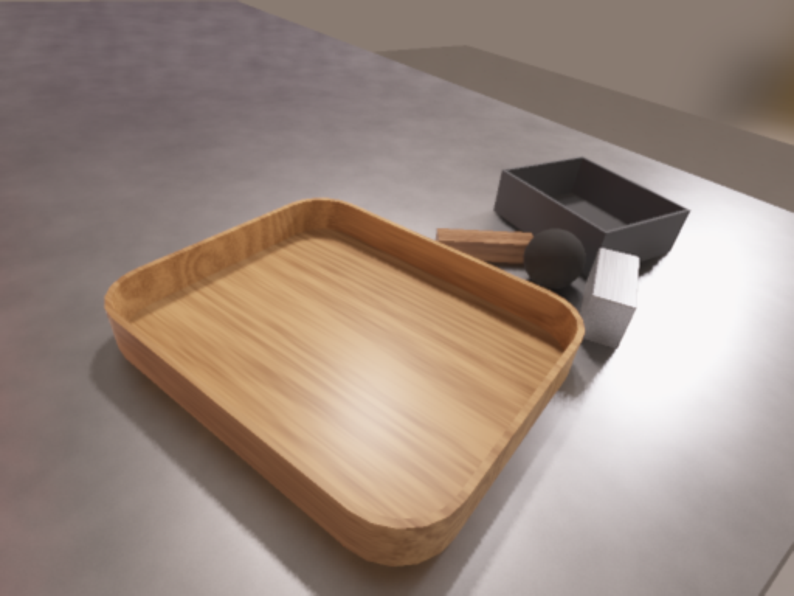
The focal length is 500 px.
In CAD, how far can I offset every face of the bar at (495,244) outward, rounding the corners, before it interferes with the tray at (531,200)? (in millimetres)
20
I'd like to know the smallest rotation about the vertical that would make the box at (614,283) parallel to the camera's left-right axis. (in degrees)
67
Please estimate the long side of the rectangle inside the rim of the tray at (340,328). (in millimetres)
223
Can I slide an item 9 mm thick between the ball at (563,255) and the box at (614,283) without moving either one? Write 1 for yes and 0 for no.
0
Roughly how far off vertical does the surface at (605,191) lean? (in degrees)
0
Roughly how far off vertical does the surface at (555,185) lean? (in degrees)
0
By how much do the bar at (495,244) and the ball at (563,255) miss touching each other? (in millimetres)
5
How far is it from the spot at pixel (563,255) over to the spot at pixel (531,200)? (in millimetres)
94
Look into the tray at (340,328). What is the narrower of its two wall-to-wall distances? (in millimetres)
181
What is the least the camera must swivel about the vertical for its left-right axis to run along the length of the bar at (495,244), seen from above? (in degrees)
2
